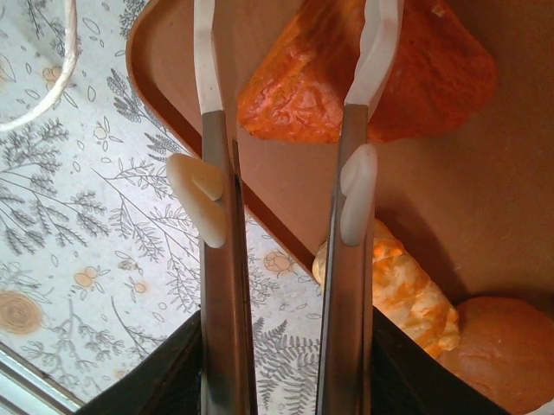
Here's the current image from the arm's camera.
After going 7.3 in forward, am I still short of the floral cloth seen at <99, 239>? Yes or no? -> No
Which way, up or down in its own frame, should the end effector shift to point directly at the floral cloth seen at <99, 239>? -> You'd move down.
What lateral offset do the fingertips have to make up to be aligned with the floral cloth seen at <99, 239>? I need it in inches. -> Approximately 5.2 in left.
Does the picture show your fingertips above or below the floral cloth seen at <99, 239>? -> The fingertips appear below the floral cloth seen at <99, 239> in the picture.
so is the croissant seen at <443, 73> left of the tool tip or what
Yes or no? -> No
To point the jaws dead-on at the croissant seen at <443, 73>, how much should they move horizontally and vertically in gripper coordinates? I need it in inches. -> Shift 3.3 in right and 2.2 in up.
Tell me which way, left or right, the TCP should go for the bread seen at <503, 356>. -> For the bread seen at <503, 356>, it's right.
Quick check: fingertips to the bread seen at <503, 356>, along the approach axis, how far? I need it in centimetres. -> The bread seen at <503, 356> is 8.3 cm ahead.
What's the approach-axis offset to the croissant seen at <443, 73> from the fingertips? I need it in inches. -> The croissant seen at <443, 73>: 4.7 in.
